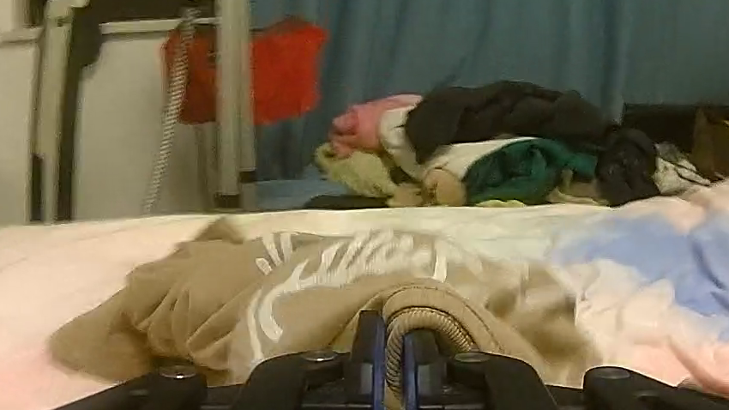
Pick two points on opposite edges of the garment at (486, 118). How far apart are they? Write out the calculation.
Physical size: about 43.1 cm
Edges: (404, 124), (601, 111)
Size in pixels = sqrt((601 - 404)^2 + (124 - 111)^2) = 197 px
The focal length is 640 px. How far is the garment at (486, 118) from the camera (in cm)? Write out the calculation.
Distance = focal length * physical size / size in pixels = 640 * 43.1 / 197 = 140.0 cm
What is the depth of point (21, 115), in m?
1.550
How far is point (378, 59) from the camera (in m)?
1.622
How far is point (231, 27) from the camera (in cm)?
104.4
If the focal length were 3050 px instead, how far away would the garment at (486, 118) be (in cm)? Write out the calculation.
Distance = focal length * physical size / size in pixels = 3050 * 43.1 / 197 = 667.3 cm
